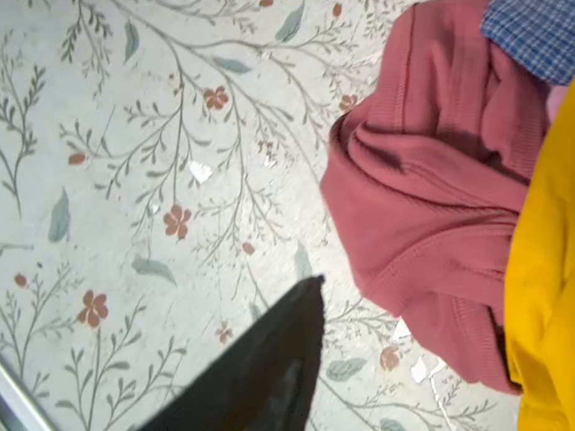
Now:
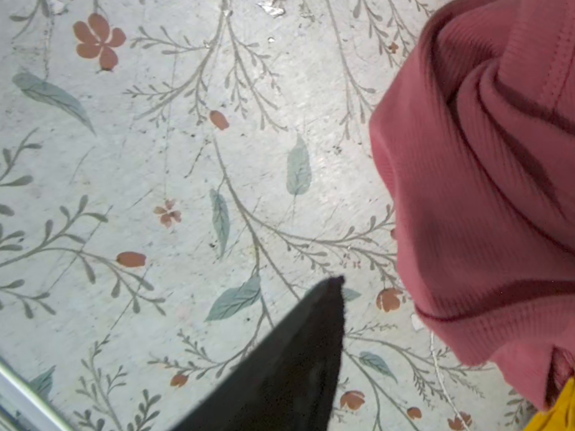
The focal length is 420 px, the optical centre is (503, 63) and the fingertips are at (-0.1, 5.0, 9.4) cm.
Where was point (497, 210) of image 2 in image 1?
[377, 192]
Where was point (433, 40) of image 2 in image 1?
[339, 128]
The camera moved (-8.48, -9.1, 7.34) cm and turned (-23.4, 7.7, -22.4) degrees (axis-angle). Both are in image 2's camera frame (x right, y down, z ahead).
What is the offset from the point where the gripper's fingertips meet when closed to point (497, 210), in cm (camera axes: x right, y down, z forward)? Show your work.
In image 1: (377, 192)
Lens distortion: small
With the camera's turn undone = (377, 192) rotated by (23.4, -7.7, 22.4) degrees = (308, -49)
Parallax in y = -49 − 210 = -259 px
Pixels from centre = -49 − 63 = -112 px
Depth = (focal length × move down − pixels from centre × move ahead) / parallax = (420 × (-9.1) − (-112) × 7.34) / (-259) = (-3822 − (-822.08)) / (-259) = -2999.92 / (-259) = 11.6 cm
Right of the camera ≈ -0.2 cm
Down from the camera ≈ 3.8 cm
From the fingertips = (right, down, depth) − fingertips = (-0.2, 3.8, 11.6) − (-0.1, 5.0, 9.4) = (-0.1, -1.2, 2.2) cm
Between the fingers? no
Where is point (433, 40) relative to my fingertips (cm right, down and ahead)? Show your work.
In image 1: (339, 128)
Lens distortion: small
With the camera's turn undone = (339, 128) rotated by (23.4, -7.7, 22.4) degrees = (281, -133)
Parallax in y = -133 − 40 = -173 px
Pixels from centre = -133 − 63 = -196 px
Depth = (focal length × move down − pixels from centre × move ahead) / parallax = (420 × (-9.1) − (-196) × 7.34) / (-173) = (-3822 − (-1438.64)) / (-173) = -2383.36 / (-173) = 13.8 cm
Right of the camera = (x − centre x) × depth / focal length = (433 − 503) × 13.8 / 420 = -2.3 cm
Down from the camera = (y − centre y) × depth / focal length = (40 − 63) × 13.8 / 420 = -0.8 cm
From the fingertips = (right, down, depth) − fingertips = (-2.3, -0.8, 13.8) − (-0.1, 5.0, 9.4) = (-2.2, -5.8, 4.4) cm
Between the fingers? no
